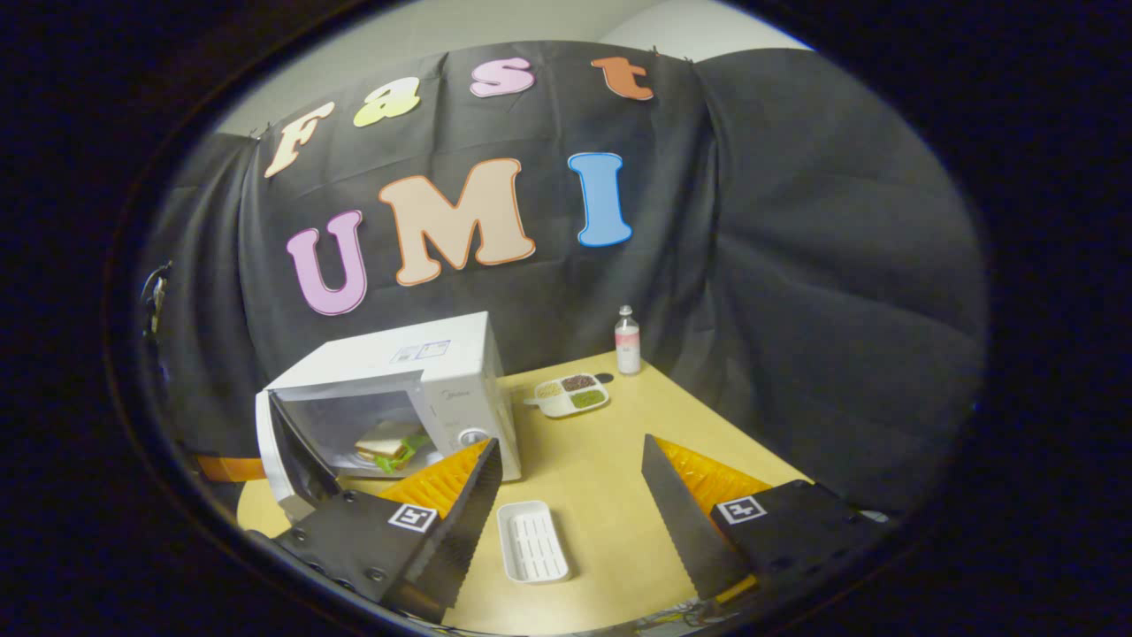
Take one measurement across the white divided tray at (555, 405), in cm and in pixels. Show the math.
Physical size ≈ 16.3 cm
Edges: (532, 404), (603, 386)
Size in the image = sqrt((603 - 532)^2 + (404 - 386)^2) = 73 px
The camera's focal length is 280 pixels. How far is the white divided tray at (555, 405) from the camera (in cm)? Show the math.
Distance from the camera = focal length * physical size / size in the image = 280 * 16.3 / 73 = 62.5 cm
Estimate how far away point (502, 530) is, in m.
0.260
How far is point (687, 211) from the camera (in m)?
0.726
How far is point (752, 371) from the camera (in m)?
0.735
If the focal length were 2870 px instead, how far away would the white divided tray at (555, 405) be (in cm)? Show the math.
Distance from the camera = focal length * physical size / size in the image = 2870 * 16.3 / 73 = 640.8 cm
